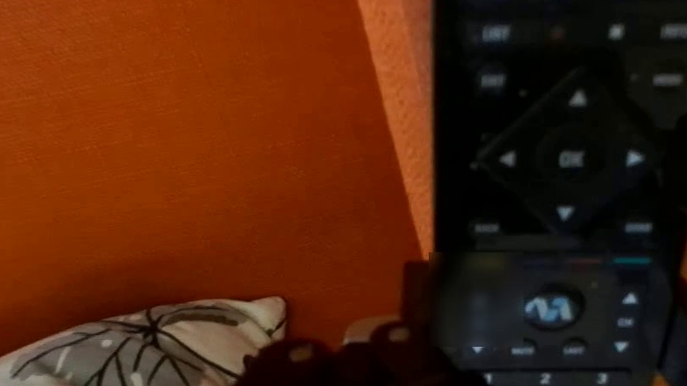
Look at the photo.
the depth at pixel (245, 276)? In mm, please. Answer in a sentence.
Pixel (245, 276) appears at a camera distance of 421 millimetres.
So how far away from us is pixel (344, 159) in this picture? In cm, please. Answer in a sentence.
The distance between the lens and pixel (344, 159) is 38.8 centimetres.
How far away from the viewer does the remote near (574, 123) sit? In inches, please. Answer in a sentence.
In this image, the depth of the remote near (574, 123) is roughly 4.7 inches.
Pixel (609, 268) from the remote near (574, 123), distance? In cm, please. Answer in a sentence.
The 3D distance between pixel (609, 268) and the remote near (574, 123) comes to 3.6 centimetres.
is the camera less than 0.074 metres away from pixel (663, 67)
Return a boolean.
false
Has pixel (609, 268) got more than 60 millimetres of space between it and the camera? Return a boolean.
true
